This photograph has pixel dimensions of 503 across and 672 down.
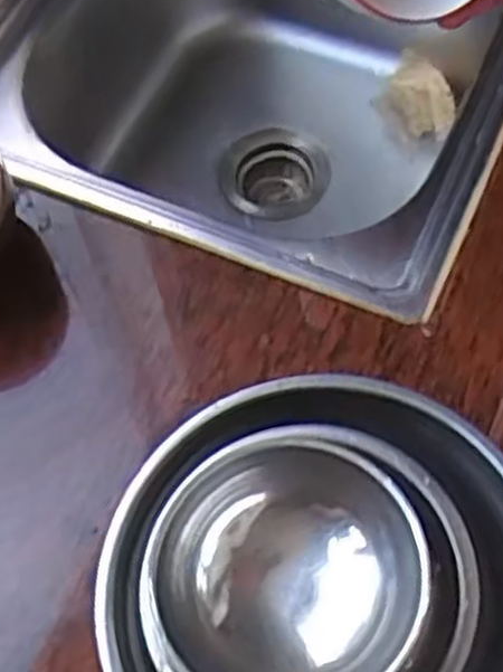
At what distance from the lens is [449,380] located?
1.825 feet

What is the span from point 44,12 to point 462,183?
391 mm

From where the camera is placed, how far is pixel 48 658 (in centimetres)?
49.1

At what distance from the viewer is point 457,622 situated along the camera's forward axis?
0.403 metres

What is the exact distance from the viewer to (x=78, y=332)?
0.585 m

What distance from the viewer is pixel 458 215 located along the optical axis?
0.628m

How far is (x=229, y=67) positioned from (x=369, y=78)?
0.154m

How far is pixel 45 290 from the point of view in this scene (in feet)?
1.990

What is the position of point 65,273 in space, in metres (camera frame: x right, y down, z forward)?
(-0.127, -0.042, 0.611)

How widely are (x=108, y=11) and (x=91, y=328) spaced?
15.65 inches

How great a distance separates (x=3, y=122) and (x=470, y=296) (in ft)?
1.264

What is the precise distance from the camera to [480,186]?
0.626m

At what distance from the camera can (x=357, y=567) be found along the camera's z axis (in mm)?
378

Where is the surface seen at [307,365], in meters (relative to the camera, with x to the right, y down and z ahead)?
(0.036, 0.019, 0.566)

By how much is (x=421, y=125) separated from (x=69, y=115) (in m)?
0.347

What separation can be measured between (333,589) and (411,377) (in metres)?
0.209

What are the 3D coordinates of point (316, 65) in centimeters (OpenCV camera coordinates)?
(7.1, -29.2, 96.9)

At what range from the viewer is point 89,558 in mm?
519
